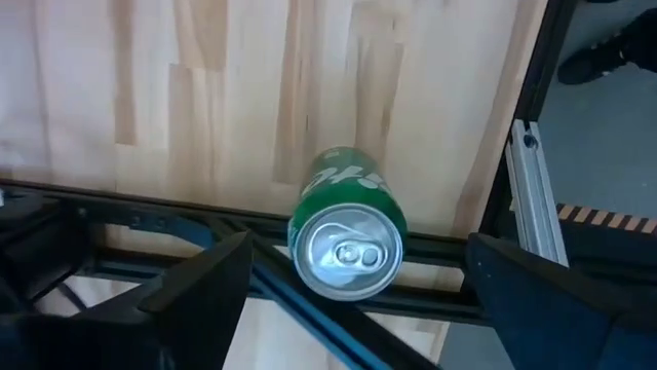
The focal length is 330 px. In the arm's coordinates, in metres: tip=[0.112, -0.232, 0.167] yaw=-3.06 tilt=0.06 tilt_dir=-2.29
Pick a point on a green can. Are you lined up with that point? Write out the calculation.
Green can: pixel (348, 238)
Spot straight below the gripper: (346, 190)
Gap right in the image ≈ 0.000 m
Gap up in the image ≈ -0.021 m
Image right, in the arm's axes = (cos(yaw), sin(yaw)) = (cos(-3.06), sin(-3.06)) = (-0.997, -0.082)
Image up, in the arm's axes = (-sin(yaw), cos(yaw)) = (0.082, -0.997)
Move = gap right · image right + gap up · image up = 0.000 · (-0.997, -0.082) + (-0.021) · (0.082, -0.997) = (-0.002, 0.021) m
Target = tip + move = (0.112, -0.232) + (-0.002, 0.021) = (0.110, -0.211) m
Distance to move = √((-0.002)² + 0.021²) = 0.021 m
Lined up (within 0.02 m)? 0.021 ≥ 0.02, so no
